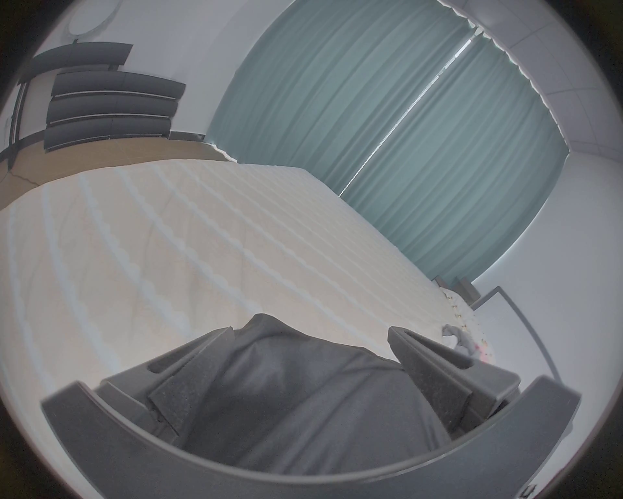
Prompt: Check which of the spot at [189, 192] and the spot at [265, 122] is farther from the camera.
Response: spot at [265, 122]

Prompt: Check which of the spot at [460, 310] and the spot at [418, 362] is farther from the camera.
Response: spot at [460, 310]

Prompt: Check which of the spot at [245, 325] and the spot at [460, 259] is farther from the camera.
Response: spot at [460, 259]

